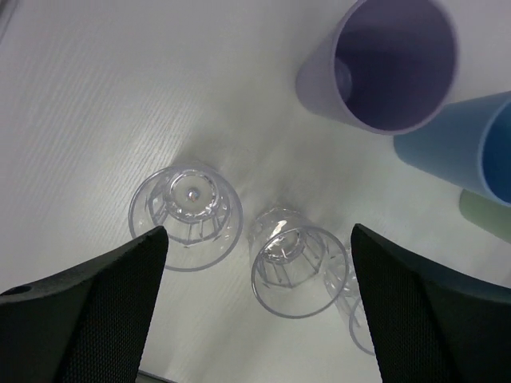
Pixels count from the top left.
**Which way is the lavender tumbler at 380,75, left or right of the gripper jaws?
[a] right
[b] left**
[a] right

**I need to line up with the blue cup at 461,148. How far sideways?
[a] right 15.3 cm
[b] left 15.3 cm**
[a] right 15.3 cm

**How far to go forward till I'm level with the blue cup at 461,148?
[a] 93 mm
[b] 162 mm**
[a] 93 mm

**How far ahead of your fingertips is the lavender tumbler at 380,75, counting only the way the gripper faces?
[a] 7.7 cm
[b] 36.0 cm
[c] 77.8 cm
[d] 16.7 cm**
[d] 16.7 cm

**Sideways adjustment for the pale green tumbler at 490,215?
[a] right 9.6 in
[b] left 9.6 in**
[a] right 9.6 in

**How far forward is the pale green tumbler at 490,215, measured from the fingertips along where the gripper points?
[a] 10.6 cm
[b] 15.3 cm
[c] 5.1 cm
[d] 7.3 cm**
[a] 10.6 cm

